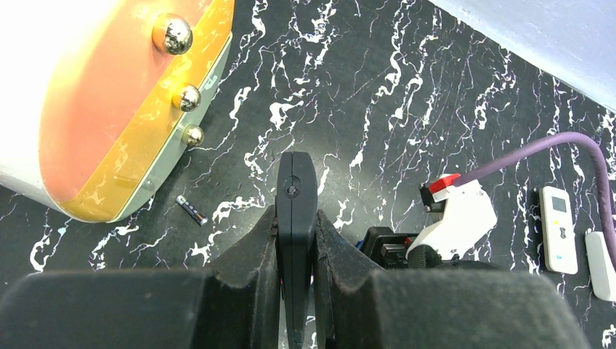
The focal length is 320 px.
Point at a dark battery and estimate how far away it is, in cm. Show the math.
Position in the image: (192, 210)
Opposite edges: (177, 197), (205, 224)
Size in pixels = √((205 - 177)² + (224 - 197)²) = 39 px
Real size ≈ 4.4 cm
Distance = focal length · real size / size in pixels = 320 · 4.4 / 39 = 36.1 cm
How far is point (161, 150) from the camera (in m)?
0.274
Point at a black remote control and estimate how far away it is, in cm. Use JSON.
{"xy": [296, 179], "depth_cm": 10.9}
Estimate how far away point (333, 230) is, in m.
0.114
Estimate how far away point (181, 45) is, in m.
0.181
